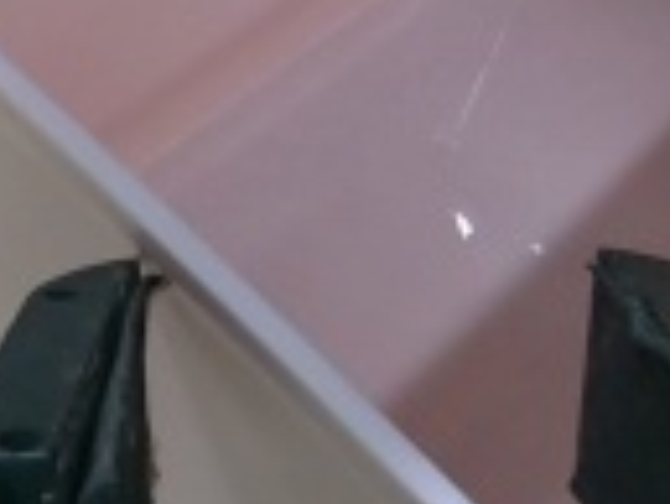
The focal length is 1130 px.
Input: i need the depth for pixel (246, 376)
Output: 8.8 centimetres
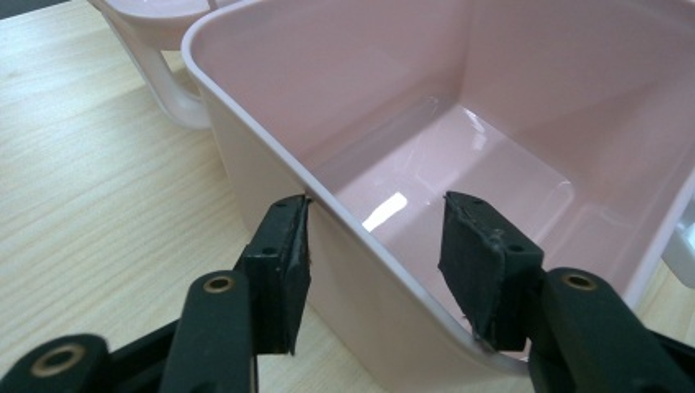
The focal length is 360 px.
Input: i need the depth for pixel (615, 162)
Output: 23.1 centimetres
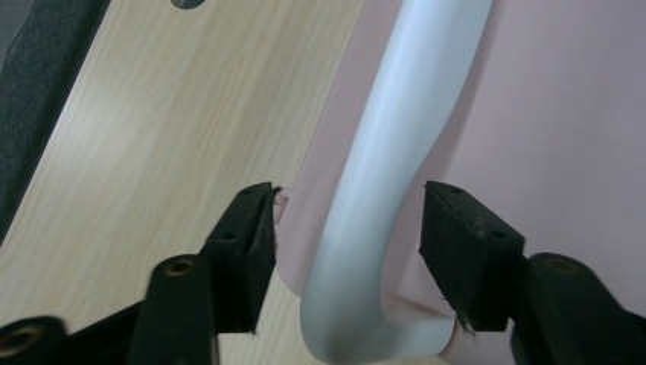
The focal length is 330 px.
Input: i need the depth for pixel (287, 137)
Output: 30.6 centimetres
